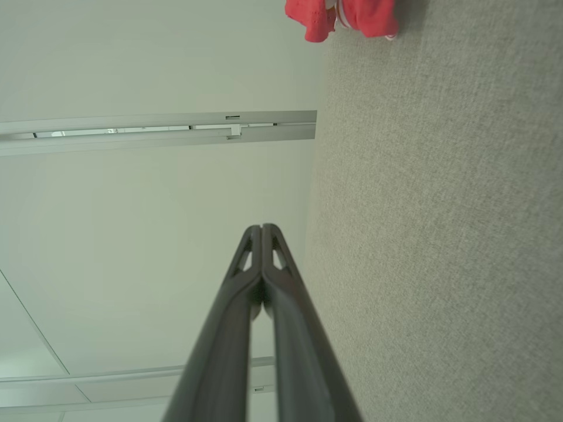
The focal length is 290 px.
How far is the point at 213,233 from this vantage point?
30.58 inches

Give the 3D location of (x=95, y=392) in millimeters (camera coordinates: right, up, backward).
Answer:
(-733, -725, -1054)

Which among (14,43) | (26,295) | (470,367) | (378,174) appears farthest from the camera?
(26,295)

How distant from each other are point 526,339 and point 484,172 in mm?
82

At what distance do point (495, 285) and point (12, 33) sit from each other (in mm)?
747

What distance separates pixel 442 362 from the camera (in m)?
0.192

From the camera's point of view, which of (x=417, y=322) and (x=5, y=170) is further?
(x=5, y=170)

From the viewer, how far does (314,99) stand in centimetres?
66.2

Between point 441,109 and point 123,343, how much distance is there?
1.126 m

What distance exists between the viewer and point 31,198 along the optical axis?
62.3cm

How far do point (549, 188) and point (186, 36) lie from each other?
59.3 cm

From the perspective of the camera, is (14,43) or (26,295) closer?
(14,43)

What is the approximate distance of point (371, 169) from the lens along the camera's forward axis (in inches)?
10.42

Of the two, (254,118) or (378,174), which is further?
(254,118)

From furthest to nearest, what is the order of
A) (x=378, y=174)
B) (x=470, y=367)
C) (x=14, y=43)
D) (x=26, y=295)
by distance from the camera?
(x=26, y=295)
(x=14, y=43)
(x=378, y=174)
(x=470, y=367)

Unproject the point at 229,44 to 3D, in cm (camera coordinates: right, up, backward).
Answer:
(-10.2, 32.7, -55.3)

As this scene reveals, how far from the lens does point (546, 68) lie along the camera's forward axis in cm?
12.5

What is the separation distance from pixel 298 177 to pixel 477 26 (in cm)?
59.4

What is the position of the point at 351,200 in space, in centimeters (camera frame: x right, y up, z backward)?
(7.3, 1.1, -31.2)

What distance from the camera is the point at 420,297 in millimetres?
209

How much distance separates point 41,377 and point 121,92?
1115 millimetres

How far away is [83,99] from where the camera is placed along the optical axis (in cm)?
54.0

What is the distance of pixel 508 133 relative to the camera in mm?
143
